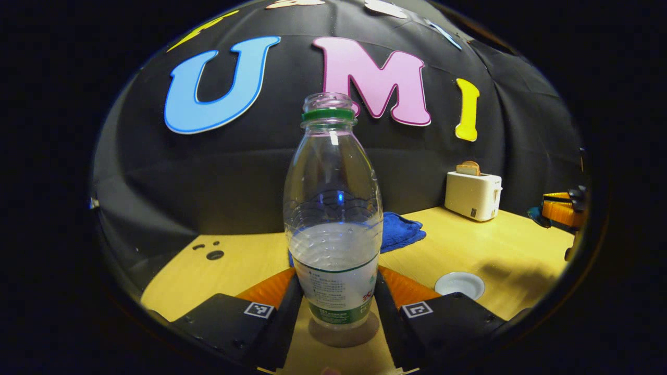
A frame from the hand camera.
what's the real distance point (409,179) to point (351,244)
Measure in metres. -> 0.462 m
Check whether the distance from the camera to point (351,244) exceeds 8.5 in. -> no
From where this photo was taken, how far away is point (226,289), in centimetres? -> 20.7 cm
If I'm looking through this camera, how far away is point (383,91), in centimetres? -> 34.6 cm
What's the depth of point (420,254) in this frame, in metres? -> 0.319 m
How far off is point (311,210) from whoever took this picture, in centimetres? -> 8.7 cm
